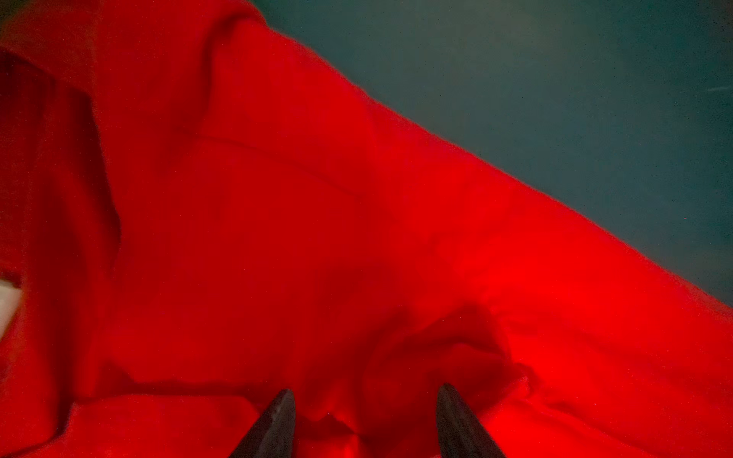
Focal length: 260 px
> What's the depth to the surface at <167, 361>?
106 mm.
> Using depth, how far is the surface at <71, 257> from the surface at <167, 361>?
53 mm.
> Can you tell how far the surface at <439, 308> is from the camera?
124 mm.
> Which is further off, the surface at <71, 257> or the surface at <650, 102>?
The surface at <650, 102>.
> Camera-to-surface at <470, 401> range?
116 mm.
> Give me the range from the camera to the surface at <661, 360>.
143 mm.
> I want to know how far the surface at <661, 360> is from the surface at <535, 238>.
99 mm.
